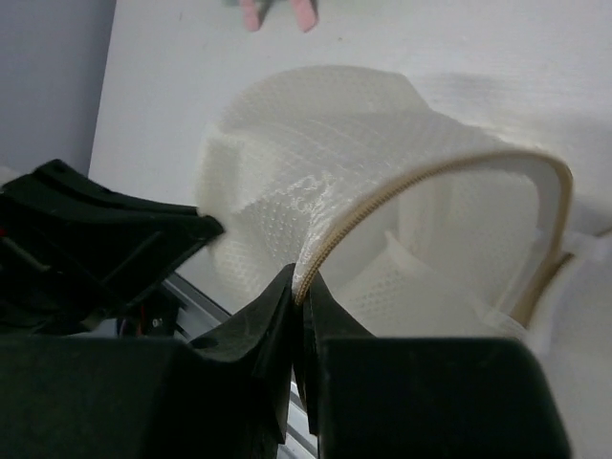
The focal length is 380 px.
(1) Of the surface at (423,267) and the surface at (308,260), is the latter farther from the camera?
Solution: nope
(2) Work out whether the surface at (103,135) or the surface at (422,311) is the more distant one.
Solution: the surface at (103,135)
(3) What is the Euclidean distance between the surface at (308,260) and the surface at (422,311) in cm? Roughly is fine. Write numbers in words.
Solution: sixteen centimetres
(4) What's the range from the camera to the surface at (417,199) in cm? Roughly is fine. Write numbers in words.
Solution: twenty-four centimetres
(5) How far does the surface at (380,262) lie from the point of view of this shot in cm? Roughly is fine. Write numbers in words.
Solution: twenty-seven centimetres
